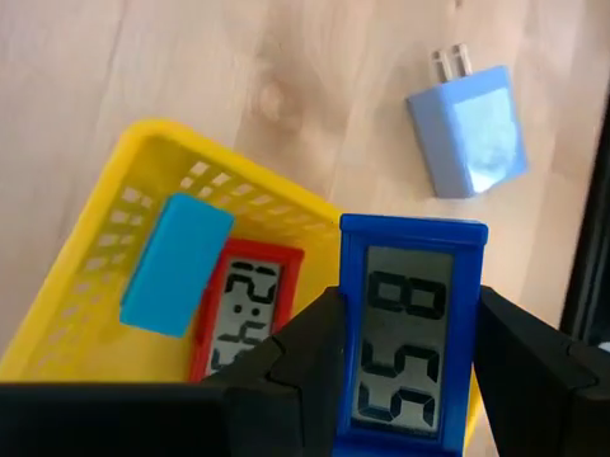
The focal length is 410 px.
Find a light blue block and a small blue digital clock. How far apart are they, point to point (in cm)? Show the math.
Light blue block: pixel (176, 264), depth ≈ 10.8 cm
Small blue digital clock: pixel (409, 323), depth ≈ 9.3 cm
Difference across the image ≈ 6.1 cm
Depth difference = 10.8 - 9.3 = 1.5 cm
Straight-line distance = sqrt(difference across the image^2 + depth difference^2) = sqrt(6.1^2 + 1.5^2) = 6.3 cm
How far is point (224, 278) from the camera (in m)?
0.15
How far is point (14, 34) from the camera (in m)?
0.13
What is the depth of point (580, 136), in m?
0.29
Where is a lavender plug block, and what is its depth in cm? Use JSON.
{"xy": [468, 131], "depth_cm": 20.1}
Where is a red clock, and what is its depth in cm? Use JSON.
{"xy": [248, 311], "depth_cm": 15.9}
